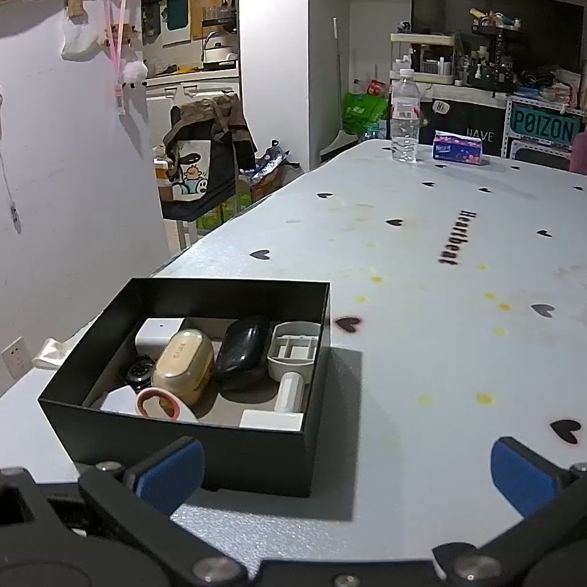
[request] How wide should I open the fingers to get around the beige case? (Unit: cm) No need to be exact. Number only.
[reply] 5
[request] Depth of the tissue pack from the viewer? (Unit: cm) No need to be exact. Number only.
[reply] 100
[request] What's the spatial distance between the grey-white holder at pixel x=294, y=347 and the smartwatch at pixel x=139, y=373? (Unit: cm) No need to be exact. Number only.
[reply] 14
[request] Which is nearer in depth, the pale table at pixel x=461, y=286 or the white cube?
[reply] white cube
